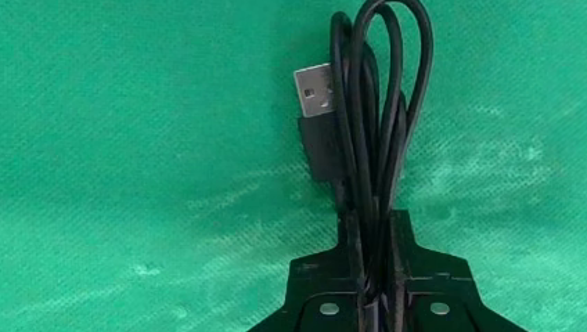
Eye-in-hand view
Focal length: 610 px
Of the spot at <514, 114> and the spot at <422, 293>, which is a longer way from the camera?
The spot at <514, 114>.
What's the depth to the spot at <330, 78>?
158 mm.
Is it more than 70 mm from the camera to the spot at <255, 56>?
Yes.
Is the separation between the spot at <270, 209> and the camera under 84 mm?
No.
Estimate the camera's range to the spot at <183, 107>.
170 mm.
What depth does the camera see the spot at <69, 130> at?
170 mm.
